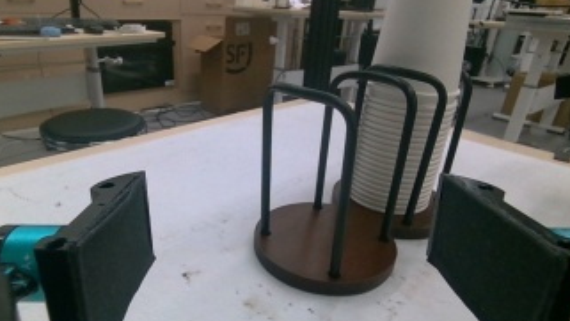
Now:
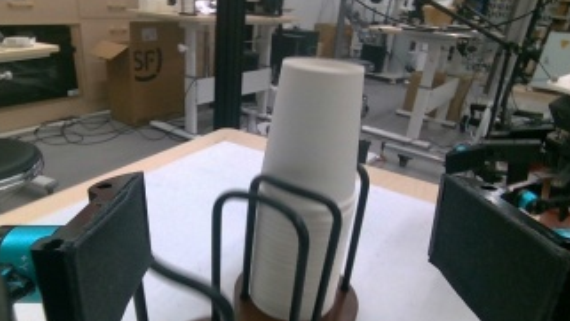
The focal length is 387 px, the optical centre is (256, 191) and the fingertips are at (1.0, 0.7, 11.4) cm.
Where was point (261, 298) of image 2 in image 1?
[358, 192]
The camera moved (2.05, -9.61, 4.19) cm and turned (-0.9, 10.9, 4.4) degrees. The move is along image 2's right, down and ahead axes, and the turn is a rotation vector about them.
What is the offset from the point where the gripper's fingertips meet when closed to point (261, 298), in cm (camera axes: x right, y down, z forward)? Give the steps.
In image 1: (358, 192)
Lens distortion: small
Without the rotation = (358, 192) rotated by (0.9, -10.9, -4.4) degrees = (282, 181)
Parallax in y = 181 - 298 = -117 px
Pixels from centre = 181 - 191 = -10 px
Depth = (focal length · move down - pixels from centre · move ahead) / parallax = (387 · (-9.61) - (-10) · 4.19) / (-117) = (-3719.07 - (-41.9)) / (-117) = -3677.17 / (-117) = 31.4 cm
Right of the camera = (x - centre x) · depth / focal length = (261 - 256) · 31.4 / 387 = 0.4 cm
Down from the camera = (y - centre y) · depth / focal length = (298 - 191) · 31.4 / 387 = 8.7 cm
From the fingertips = (right, down, depth) - fingertips = (0.4, 8.7, 31.4) - (1.0, 0.7, 11.4) = (-0.6, 8.0, 20.0) cm
If I closed now, would that point be between the fingertips? no
